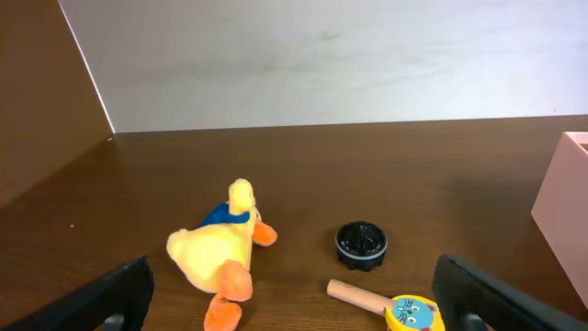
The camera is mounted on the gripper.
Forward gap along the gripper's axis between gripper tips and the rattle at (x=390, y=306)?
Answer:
Approximately 9.8 centimetres.
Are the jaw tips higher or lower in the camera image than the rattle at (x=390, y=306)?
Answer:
In the camera image, the jaw tips appear higher than the rattle at (x=390, y=306).
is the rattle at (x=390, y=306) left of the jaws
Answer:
No
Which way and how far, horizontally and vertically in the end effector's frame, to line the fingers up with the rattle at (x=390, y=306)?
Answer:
The gripper should go 7.9 centimetres right and 13.9 centimetres down.
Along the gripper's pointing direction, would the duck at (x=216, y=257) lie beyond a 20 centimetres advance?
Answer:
No
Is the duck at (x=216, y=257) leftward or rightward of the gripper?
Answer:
Looks like left.
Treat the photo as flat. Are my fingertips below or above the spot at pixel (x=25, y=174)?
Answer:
In the photo, the fingertips are below the spot at pixel (x=25, y=174).
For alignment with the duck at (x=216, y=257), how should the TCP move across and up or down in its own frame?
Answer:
The alignment correction needed for the duck at (x=216, y=257) in the gripper's frame is 7.0 centimetres left and 11.8 centimetres down.
